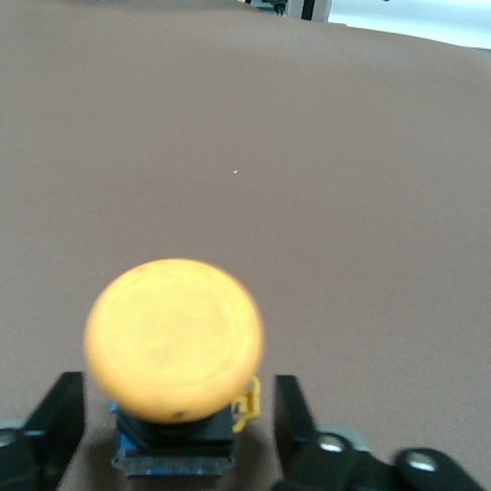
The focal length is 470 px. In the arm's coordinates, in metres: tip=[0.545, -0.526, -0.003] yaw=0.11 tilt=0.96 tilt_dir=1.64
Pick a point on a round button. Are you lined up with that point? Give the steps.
Round button: at (173, 329)
Going straight down, the gripper lands at: (178, 415)
Error right in the image ~ -0.001 m
Error up in the image ~ -0.012 m, ignoring height (the point only appears above the landing spot because of the viewpoint)
Image right, in the arm's axes = (cos(yaw), sin(yaw)) = (cos(0.11), sin(0.11)) = (0.994, 0.110)
Image up, in the arm's axes = (-sin(yaw), cos(yaw)) = (-0.110, 0.994)
Move = error right * image right + error up * image up = -0.001 * (0.994, 0.110) + (-0.012) * (-0.110, 0.994) = (0.000, -0.012) m
Target = tip + move = (0.545, -0.526) + (0.000, -0.012) = (0.545, -0.538) m
Length of the move = sqrt(0.000**2 + (-0.012)**2) = 0.012 m
Lined up (within 0.02 m)? 0.012 < 0.02, so yes
